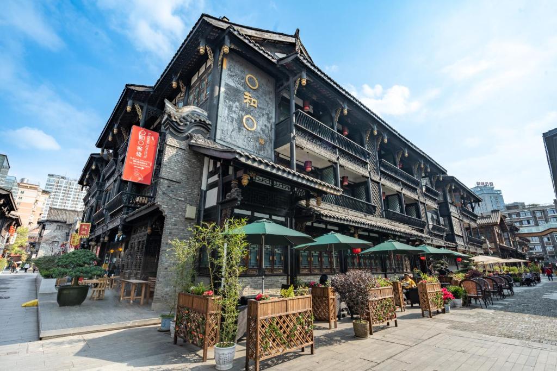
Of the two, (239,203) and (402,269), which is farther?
(402,269)

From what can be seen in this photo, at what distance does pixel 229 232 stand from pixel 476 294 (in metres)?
11.6

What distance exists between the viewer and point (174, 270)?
8.70 metres

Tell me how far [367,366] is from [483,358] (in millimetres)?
2183

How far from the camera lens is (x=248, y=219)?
899 centimetres

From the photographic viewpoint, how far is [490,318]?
801 centimetres

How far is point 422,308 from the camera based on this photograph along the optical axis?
27.0 ft

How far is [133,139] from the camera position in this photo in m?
10.6

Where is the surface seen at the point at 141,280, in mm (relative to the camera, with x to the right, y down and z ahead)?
(-5783, 4024, 10586)

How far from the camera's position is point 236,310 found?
15.7 feet

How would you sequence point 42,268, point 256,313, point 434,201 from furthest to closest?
point 434,201 > point 42,268 > point 256,313

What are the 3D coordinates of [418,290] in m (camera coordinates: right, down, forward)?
(5.09, 3.83, 9.13)

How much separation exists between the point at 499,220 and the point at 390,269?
3170 centimetres

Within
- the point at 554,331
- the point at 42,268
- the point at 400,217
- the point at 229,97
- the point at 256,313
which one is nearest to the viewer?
the point at 256,313

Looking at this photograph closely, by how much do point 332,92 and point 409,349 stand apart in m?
12.4

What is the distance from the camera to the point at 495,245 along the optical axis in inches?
1334

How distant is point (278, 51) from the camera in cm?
1456

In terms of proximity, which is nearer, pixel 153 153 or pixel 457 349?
pixel 457 349

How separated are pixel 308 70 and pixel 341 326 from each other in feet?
36.9

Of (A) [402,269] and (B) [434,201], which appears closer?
(A) [402,269]

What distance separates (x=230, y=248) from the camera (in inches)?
191

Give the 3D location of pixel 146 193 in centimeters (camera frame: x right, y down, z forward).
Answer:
(-626, 36, 1189)

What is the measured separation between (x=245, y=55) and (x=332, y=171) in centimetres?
771
